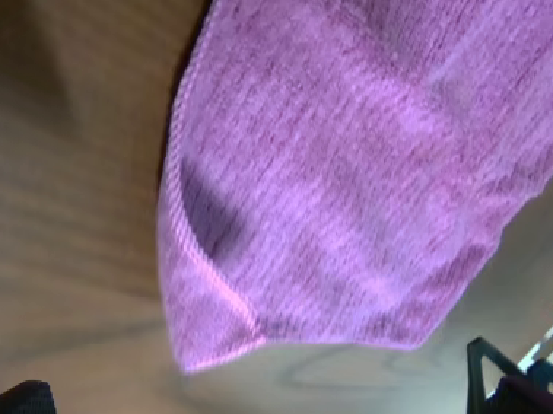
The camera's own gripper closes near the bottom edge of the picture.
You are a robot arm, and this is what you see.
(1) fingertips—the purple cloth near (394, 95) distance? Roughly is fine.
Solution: 6 in
